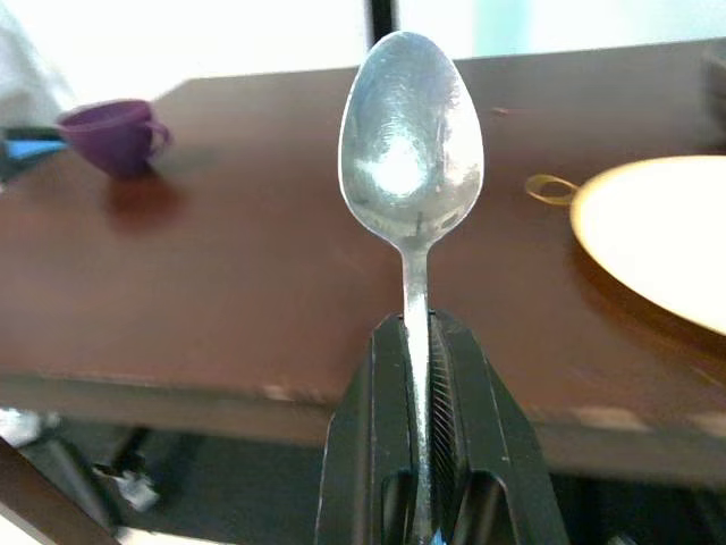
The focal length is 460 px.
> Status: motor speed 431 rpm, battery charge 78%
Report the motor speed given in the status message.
431 rpm
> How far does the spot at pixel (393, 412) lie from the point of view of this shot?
2.9 inches or so.
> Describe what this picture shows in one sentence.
A dark gripper holds a shiny metal spoon upright in front of a brown table with a purple cup on the left and a white, gold-rimmed dish on the right.
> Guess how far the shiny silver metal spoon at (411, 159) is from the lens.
5.1 inches.
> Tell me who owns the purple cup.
I can't tell from the photo who owns the purple cup.
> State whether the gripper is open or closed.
Closed on the spoon's handle
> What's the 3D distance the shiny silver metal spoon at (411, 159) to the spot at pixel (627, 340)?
Straight line: 6.8 inches.
